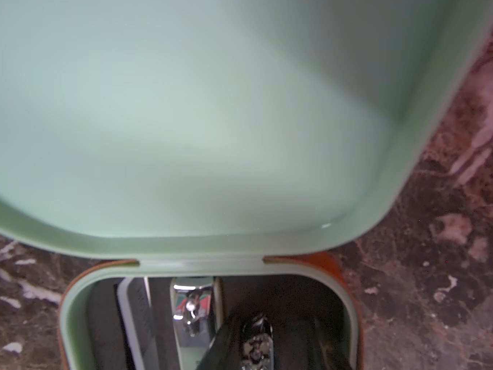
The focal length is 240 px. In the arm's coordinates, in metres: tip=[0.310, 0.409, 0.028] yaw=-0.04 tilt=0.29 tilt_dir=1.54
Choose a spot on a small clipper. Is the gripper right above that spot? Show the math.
Small clipper: at (257, 349)
Going straight down, the gripper lands at: (272, 327)
Gap right in the picture ≈ -0.006 m
Gap up in the picture ≈ -0.007 m
Picture right, in the arm's axes = (cos(yaw), sin(yaw)) = (cos(-0.04), sin(-0.04)) = (0.999, -0.040)
Picture up, in the arm's axes = (-sin(yaw), cos(yaw)) = (0.040, 0.999)
Move = gap right × picture right + gap up × picture up = -0.006 × (0.999, -0.040) + (-0.007) × (0.040, 0.999) = (-0.006, -0.007) m
New position = tip + move = (0.310, 0.409) + (-0.006, -0.007) = (0.304, 0.402) m
Length of the move = √((-0.006)² + (-0.007)²) = 0.009 m
Lined up (within 0.02 m)? 0.009 < 0.02, so yes
